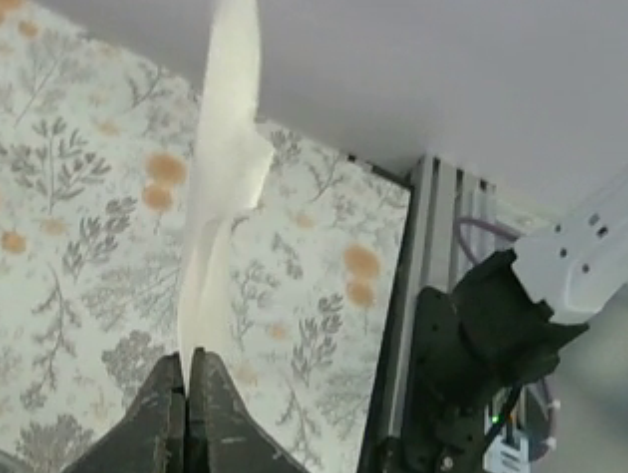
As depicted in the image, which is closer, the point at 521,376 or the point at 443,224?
the point at 521,376

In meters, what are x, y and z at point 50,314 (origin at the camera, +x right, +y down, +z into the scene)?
(-0.196, 0.058, 0.561)

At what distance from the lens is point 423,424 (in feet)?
2.106

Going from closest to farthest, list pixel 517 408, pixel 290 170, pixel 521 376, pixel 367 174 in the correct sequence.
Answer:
pixel 521 376, pixel 517 408, pixel 290 170, pixel 367 174

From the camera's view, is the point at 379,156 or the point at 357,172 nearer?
the point at 357,172

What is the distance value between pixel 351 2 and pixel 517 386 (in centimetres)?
41.0

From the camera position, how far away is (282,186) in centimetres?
77.3

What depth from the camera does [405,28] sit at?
817 millimetres

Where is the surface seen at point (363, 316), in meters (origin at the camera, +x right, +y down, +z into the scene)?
(0.043, 0.072, 0.708)

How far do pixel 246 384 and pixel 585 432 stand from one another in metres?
0.327

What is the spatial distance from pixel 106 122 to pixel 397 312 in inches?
12.69

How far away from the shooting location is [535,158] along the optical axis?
2.945 feet

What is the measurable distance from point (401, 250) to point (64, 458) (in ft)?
1.362

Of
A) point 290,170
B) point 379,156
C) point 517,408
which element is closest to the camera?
point 517,408

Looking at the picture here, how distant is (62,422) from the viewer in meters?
0.513

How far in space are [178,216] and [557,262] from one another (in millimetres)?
311

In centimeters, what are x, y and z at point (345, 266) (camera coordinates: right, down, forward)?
(2.8, 2.8, 74.0)

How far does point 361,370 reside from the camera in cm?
66.7

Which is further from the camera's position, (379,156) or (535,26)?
(379,156)

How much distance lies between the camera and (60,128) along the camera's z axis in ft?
2.262

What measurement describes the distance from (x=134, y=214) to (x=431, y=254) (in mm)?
305

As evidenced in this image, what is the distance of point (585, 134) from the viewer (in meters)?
0.870

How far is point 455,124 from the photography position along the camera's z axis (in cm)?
88.4
